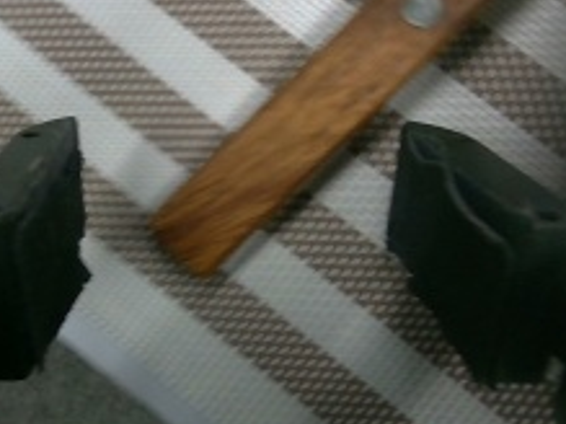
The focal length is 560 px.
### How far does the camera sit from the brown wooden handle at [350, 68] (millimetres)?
98

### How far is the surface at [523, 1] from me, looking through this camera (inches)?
4

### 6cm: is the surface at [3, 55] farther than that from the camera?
Yep

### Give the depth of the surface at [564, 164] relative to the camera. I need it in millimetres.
113

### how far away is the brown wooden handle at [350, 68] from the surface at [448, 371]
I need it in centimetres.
6

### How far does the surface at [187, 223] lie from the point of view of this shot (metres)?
0.10

